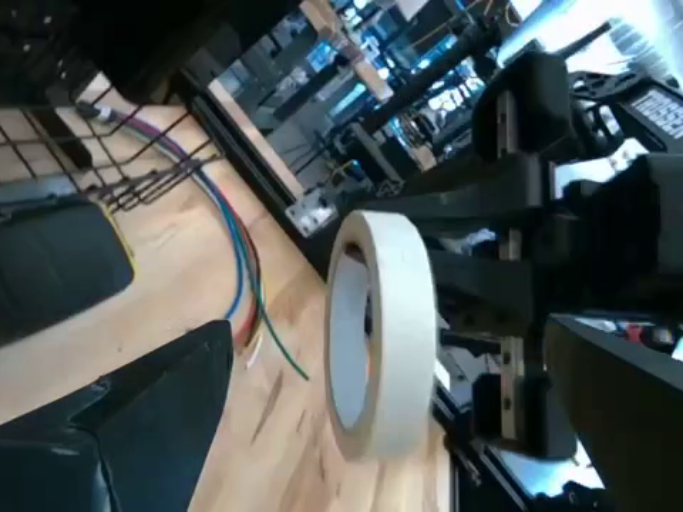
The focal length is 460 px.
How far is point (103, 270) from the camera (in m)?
0.209
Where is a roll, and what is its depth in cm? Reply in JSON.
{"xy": [380, 346], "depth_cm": 14.6}
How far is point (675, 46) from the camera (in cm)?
361.2
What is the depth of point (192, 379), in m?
0.082
